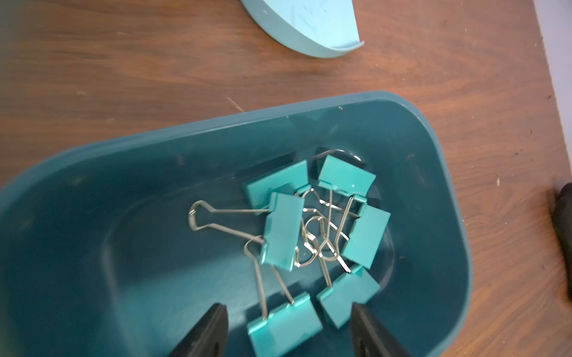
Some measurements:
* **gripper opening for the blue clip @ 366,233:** 2.8cm.
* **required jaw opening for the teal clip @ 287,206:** 2.6cm.
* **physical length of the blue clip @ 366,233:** 4.9cm.
